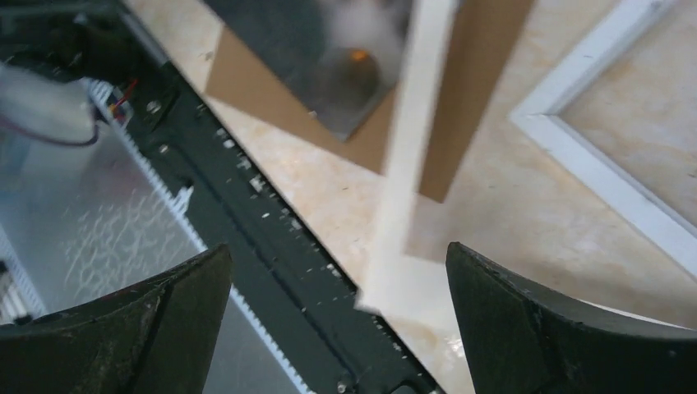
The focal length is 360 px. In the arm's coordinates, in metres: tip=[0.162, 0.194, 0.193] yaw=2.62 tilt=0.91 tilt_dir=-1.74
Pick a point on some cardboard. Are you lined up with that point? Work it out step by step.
Cardboard: at (245, 86)
Spot straight below the gripper: (426, 215)
Error right in the image ≈ -0.202 m
Error up in the image ≈ 0.137 m
Image right, in the arm's axes = (cos(yaw), sin(yaw)) = (cos(2.62), sin(2.62)) = (-0.867, 0.498)
Image up, in the arm's axes = (-sin(yaw), cos(yaw)) = (-0.498, -0.867)
Move = error right × image right + error up × image up = -0.202 × (-0.867, 0.498) + 0.137 × (-0.498, -0.867) = (0.107, -0.219) m
Target = tip + move = (0.162, 0.194) + (0.107, -0.219) = (0.269, -0.025) m
Length of the move = √(0.107² + (-0.219)²) = 0.244 m
Lined up (within 0.02 m)? 0.244 ≥ 0.02, so no
